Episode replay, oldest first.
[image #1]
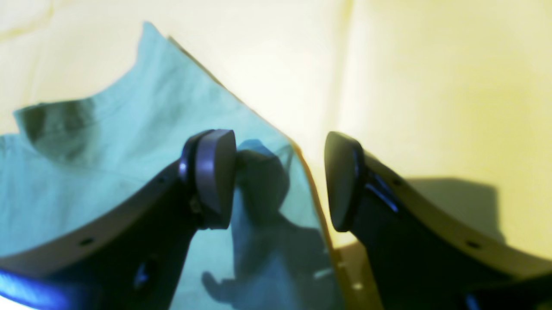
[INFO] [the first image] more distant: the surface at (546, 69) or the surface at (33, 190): The surface at (33, 190).
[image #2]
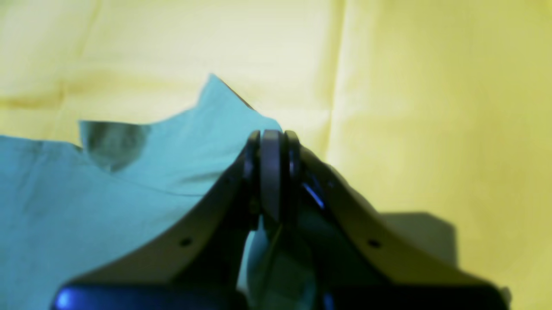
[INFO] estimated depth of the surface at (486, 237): 0.146 m.
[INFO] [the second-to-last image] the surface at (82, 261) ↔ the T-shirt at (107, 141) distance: 0.151 m.
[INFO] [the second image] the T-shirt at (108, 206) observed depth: 0.187 m.
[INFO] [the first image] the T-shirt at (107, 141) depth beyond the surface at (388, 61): 0.038 m.
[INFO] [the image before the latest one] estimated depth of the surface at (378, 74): 0.132 m.
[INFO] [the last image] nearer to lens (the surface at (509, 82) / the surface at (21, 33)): The surface at (509, 82).
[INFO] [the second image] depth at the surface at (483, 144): 0.161 m.
